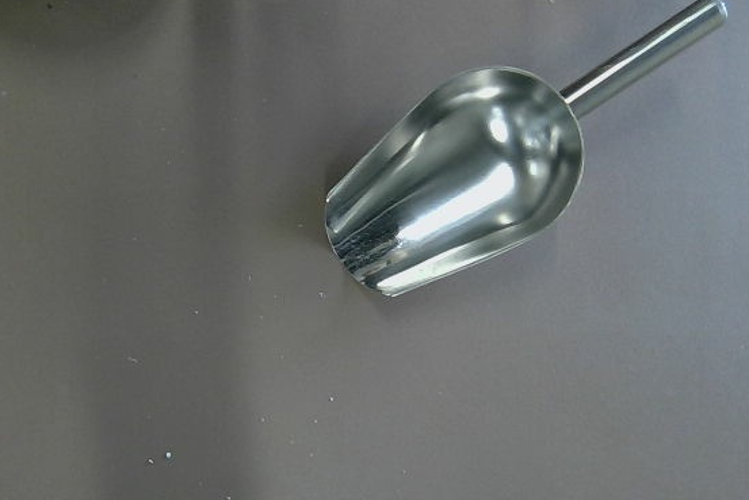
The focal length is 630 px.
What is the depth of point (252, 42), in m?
0.37
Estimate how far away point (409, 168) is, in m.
0.35
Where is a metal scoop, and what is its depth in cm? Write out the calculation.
Position in the image: (478, 168)
Opposite edges: (474, 70), (577, 182)
Size in pixels = sqrt((577 - 474)**2 + (182 - 70)**2) = 152 px
Actual size ~ 8.1 cm
Distance from the camera = focal length * actual size / size in pixels = 630 * 8.1 / 152 = 33.6 cm
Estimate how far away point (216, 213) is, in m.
0.37
